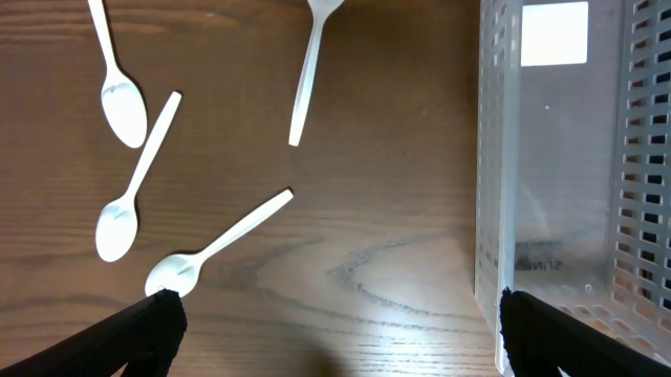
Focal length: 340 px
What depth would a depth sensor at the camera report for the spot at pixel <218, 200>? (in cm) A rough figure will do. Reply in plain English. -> The camera is 30 centimeters from the spot at pixel <218, 200>.
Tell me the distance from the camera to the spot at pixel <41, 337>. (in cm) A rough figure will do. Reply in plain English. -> About 33 centimeters from the camera.
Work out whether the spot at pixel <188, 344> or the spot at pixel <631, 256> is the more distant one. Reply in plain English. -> The spot at pixel <188, 344> is further.
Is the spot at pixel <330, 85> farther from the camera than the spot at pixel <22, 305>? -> No
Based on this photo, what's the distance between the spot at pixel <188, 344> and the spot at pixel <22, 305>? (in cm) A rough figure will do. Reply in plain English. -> My estimate is 17 centimeters.
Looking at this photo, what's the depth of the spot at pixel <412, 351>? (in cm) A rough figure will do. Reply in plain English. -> Roughly 30 centimeters.
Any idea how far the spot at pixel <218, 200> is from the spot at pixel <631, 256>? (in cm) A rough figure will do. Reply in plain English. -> Just about 33 centimeters.
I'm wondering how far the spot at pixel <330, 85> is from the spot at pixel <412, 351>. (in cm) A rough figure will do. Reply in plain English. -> roughly 24 centimeters
